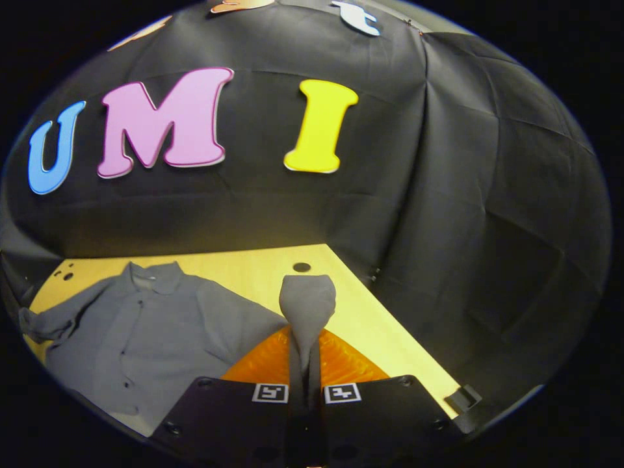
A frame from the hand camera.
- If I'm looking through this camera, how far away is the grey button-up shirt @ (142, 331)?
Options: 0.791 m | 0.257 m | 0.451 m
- 0.257 m
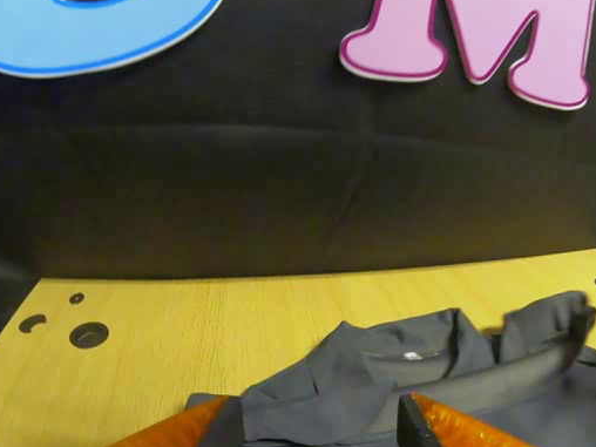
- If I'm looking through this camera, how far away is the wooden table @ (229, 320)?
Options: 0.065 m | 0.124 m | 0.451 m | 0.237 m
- 0.451 m
